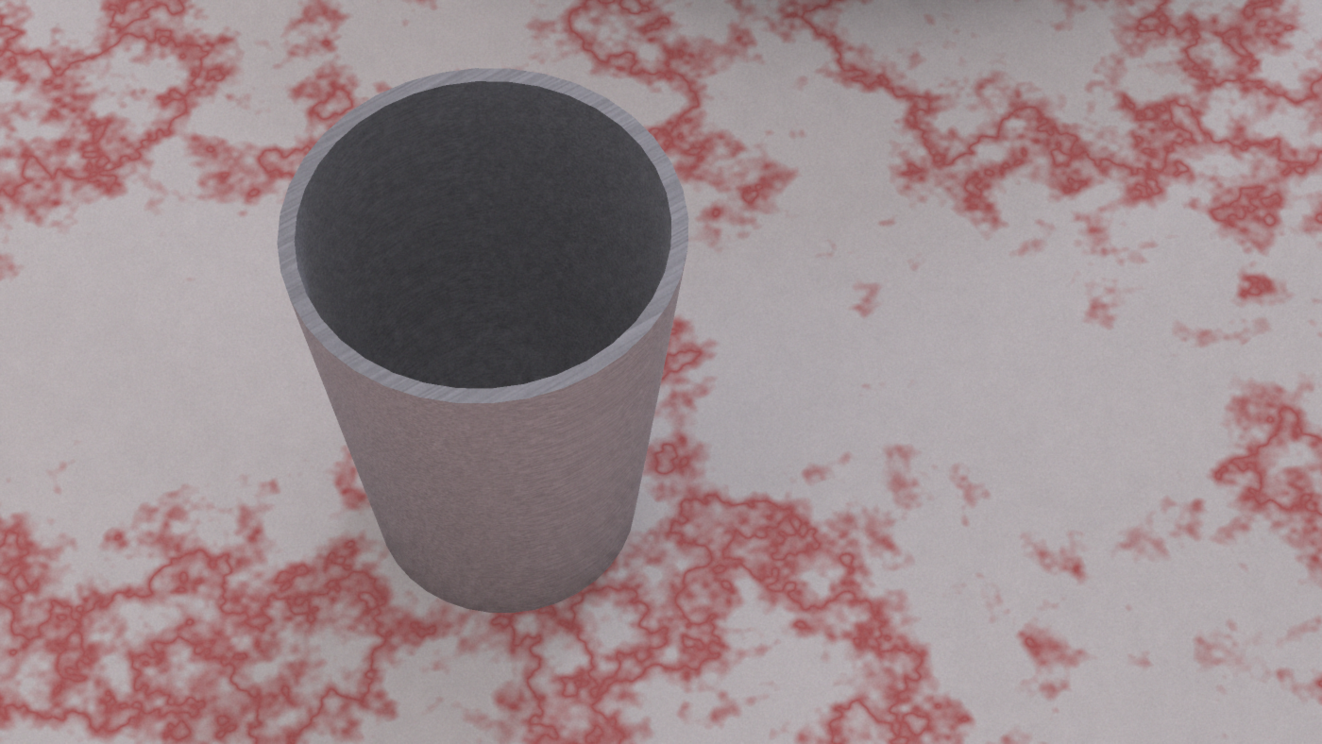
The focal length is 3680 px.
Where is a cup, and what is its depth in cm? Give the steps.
Pixel: (489, 292)
Edge pixels: (331, 401), (684, 263)
Apparent span = √((684 - 331)² + (401 - 263)²) = 379 px
True span ≈ 6.8 cm
Distance = focal length · true span / apparent span = 3680 · 6.8 / 379 = 66.0 cm
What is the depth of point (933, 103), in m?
0.77
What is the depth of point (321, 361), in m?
0.64
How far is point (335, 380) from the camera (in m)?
0.64
